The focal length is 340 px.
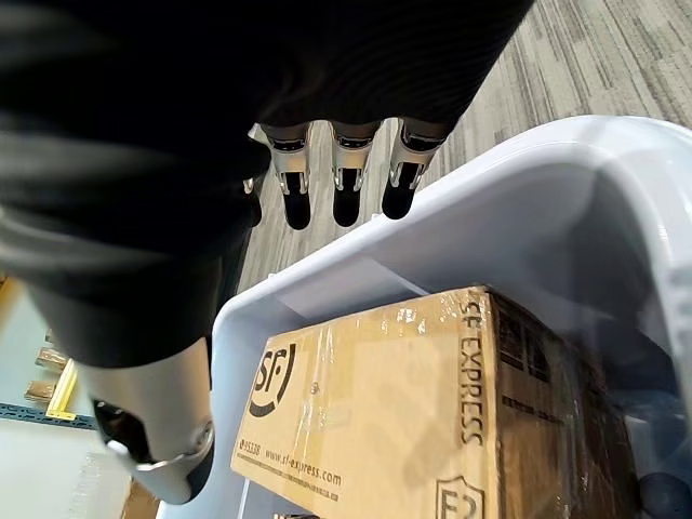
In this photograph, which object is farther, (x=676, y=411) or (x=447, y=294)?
(x=676, y=411)

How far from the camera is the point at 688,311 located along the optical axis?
0.208ft

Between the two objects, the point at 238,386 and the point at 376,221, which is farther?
the point at 238,386

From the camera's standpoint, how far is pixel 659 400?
220 mm

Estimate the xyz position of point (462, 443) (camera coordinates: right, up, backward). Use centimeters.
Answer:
(4.6, -5.9, -12.0)

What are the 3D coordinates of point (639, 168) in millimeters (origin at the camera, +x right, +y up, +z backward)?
(71, 25, -78)

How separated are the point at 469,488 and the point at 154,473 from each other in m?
0.097

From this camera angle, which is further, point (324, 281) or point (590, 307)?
point (324, 281)

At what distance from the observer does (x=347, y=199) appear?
0.161 metres

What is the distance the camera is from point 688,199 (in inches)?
2.72

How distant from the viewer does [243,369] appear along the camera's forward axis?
1.028 ft

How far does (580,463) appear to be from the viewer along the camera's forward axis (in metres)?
0.153

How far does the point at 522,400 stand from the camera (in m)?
0.133

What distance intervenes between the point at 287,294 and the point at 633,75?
66.7 cm

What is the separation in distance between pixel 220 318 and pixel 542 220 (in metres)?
0.267

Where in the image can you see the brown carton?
(390,422)

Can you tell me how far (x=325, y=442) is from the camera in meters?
0.179

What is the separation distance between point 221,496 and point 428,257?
27.5cm
